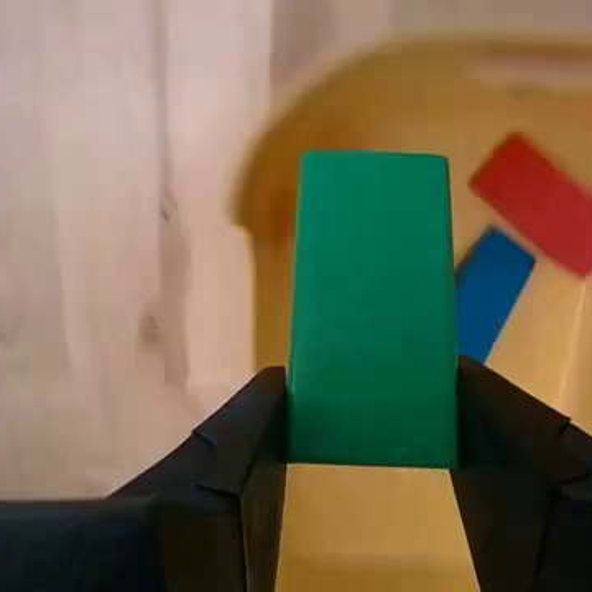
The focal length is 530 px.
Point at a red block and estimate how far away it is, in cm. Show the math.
Pixel: (556, 214)
Edges: (527, 236), (573, 181)
Size in pixels = √((573 − 527)² + (236 − 181)²) = 72 px
True size ≈ 3.1 cm
Distance = focal length × true size / size in pixels = 530 × 3.1 / 72 = 22.8 cm
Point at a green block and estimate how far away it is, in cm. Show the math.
Pixel: (374, 339)
Edges: (372, 152), (372, 464)
Size in pixels = 464 − 152 = 312 px
True size ≈ 5.7 cm
Distance = focal length × true size / size in pixels = 530 × 5.7 / 312 = 9.7 cm
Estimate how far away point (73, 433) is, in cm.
27.7
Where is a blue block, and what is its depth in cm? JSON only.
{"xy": [495, 268], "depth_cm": 24.7}
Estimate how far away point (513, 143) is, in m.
0.24
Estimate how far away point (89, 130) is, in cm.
22.7
